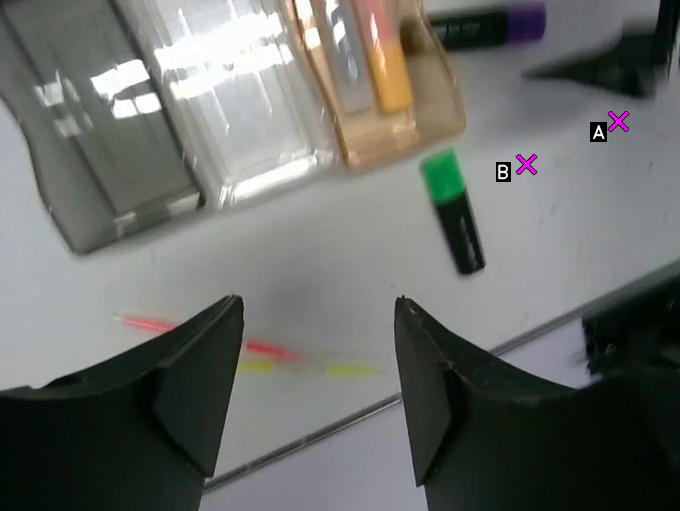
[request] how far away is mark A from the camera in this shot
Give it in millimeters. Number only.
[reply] 350
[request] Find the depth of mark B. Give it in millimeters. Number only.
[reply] 343
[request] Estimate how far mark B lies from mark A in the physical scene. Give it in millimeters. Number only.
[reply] 91
